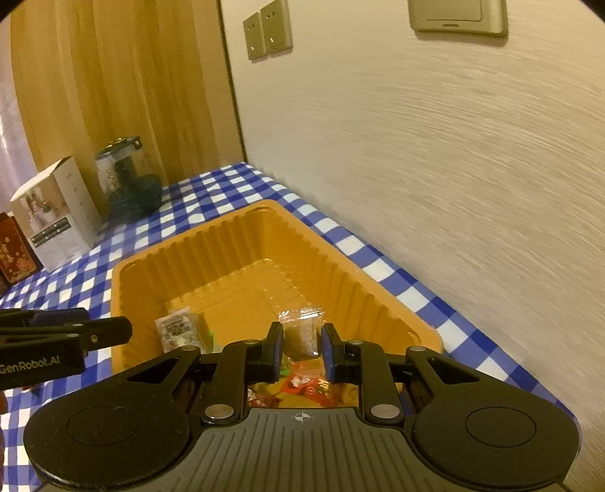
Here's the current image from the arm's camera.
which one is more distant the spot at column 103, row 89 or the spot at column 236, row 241 That's the spot at column 103, row 89.
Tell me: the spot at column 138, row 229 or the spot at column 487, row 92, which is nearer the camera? It looks like the spot at column 487, row 92 is nearer.
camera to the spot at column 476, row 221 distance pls Looks like 20.1 cm.
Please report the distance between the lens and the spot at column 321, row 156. It's 38.1 cm away.
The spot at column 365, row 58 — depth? I'd estimate 22.4 cm.
